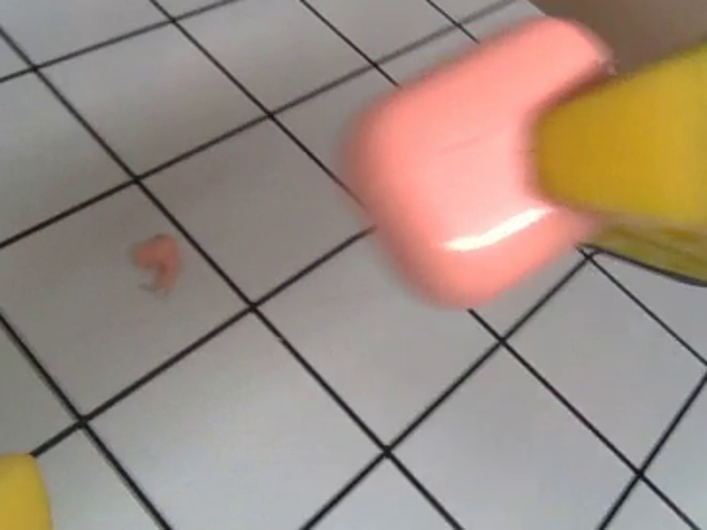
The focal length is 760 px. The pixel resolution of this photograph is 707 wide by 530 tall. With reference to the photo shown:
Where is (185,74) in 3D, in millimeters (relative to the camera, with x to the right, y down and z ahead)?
(-106, -121, 481)

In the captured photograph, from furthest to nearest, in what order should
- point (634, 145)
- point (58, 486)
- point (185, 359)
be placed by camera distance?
1. point (185, 359)
2. point (58, 486)
3. point (634, 145)

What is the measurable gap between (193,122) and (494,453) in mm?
257

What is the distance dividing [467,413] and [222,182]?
0.188 metres

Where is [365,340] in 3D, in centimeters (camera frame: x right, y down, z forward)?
(0.6, 3.9, 40.8)

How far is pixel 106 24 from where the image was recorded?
19.16 inches

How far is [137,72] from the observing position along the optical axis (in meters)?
0.470

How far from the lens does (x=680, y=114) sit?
127 millimetres

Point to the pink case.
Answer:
[471,185]

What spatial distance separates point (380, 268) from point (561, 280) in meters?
0.119

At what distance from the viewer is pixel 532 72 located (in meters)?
0.140

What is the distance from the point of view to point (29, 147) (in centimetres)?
41.7

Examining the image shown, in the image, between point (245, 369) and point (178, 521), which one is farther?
point (245, 369)

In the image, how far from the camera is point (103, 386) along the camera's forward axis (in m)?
0.356

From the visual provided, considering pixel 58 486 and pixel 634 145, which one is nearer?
pixel 634 145

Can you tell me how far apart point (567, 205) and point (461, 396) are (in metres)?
0.276

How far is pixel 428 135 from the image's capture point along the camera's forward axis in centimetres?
13.6

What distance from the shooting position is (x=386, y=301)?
1.394ft
